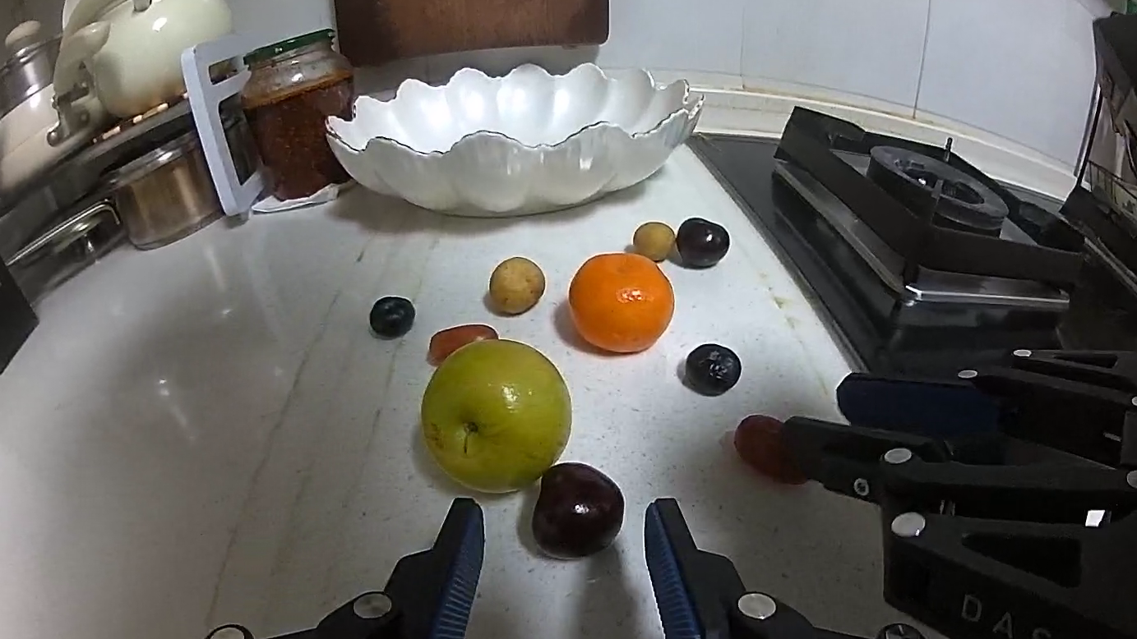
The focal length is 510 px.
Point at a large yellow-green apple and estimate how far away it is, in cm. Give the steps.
Pixel: (497, 426)
Edge pixels: (483, 493), (509, 340)
Size in the image = √((509 - 483)² + (493 - 340)²) = 155 px
True size ≈ 4.7 cm
Distance = focal length × true size / size in the image = 510 × 4.7 / 155 = 15.5 cm
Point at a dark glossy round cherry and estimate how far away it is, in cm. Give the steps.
Pixel: (578, 511)
Edge pixels: (568, 558), (590, 466)
Size in the image = √((590 - 568)² + (558 - 466)²) = 95 px
True size ≈ 2.8 cm
Distance = focal length × true size / size in the image = 510 × 2.8 / 95 = 15.0 cm
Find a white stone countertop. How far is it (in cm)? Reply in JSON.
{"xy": [159, 482], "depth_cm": 16.9}
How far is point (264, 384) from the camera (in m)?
0.21
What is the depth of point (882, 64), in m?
0.42
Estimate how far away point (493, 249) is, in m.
0.29
